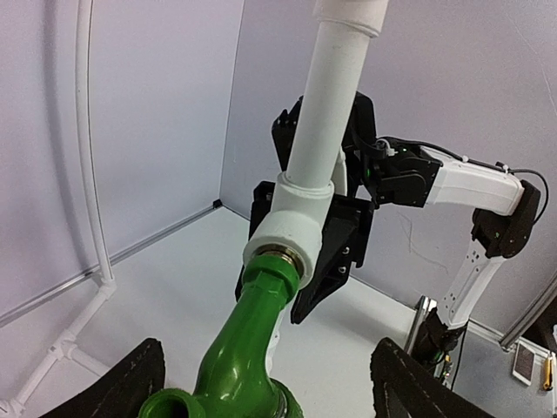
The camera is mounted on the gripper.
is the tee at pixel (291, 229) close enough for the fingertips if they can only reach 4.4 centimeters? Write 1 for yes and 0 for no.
0
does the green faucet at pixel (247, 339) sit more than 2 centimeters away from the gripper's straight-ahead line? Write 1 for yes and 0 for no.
0
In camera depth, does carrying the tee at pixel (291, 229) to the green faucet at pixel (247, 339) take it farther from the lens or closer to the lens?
Closer.
